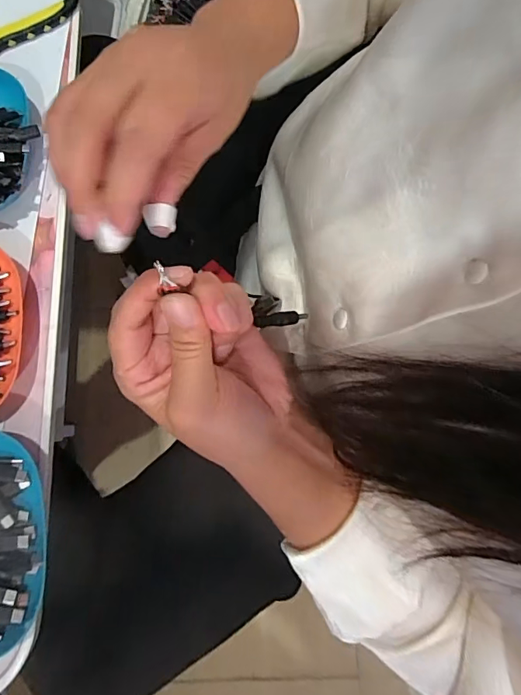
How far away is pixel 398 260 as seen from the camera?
0.235m

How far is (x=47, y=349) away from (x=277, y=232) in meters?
0.199

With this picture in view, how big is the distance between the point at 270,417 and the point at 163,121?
16.0 centimetres

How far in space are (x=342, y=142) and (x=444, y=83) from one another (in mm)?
58

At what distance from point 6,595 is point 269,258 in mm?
280

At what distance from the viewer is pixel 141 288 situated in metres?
0.205

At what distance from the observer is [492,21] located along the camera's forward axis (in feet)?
0.597

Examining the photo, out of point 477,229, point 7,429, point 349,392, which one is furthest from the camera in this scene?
point 7,429

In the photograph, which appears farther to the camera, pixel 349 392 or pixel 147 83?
pixel 349 392

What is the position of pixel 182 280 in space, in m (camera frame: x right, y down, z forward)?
(-0.036, -0.033, 0.203)

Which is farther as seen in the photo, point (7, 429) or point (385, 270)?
point (7, 429)

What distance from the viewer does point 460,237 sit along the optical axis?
0.707ft

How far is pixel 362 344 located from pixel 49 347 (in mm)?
239

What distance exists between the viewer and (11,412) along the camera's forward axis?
0.340 m

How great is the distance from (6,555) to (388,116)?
357mm

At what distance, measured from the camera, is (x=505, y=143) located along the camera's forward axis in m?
0.181

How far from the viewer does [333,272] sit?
0.261 metres

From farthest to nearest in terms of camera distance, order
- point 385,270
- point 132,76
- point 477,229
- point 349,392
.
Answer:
point 349,392 > point 385,270 > point 477,229 > point 132,76

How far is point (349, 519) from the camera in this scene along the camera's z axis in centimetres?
28.4

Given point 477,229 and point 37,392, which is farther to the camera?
point 37,392

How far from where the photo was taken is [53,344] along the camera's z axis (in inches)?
13.73

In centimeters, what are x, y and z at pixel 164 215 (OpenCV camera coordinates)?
(-4.4, -6.1, 19.7)

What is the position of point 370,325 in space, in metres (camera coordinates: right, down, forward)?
(0.052, -0.016, 0.244)
